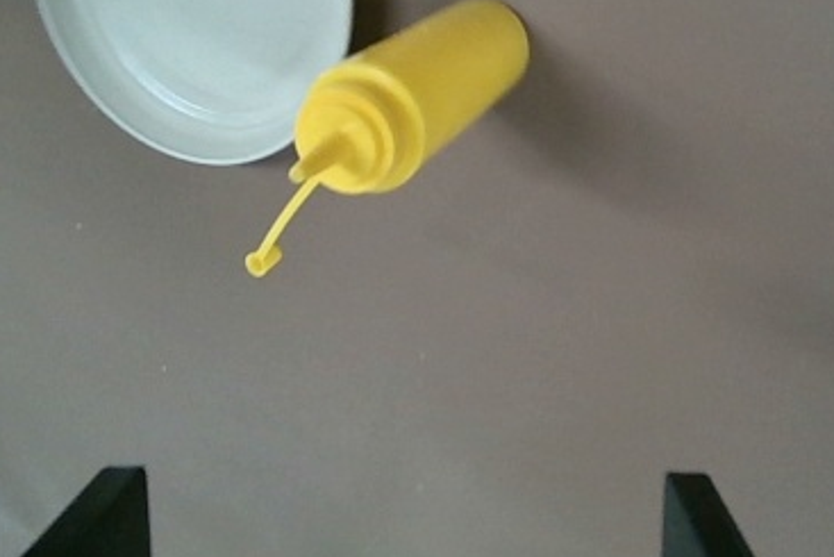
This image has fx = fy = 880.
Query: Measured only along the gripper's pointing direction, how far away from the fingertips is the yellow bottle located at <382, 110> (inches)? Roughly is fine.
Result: 5
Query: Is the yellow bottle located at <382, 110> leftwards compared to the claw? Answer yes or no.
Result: Yes.
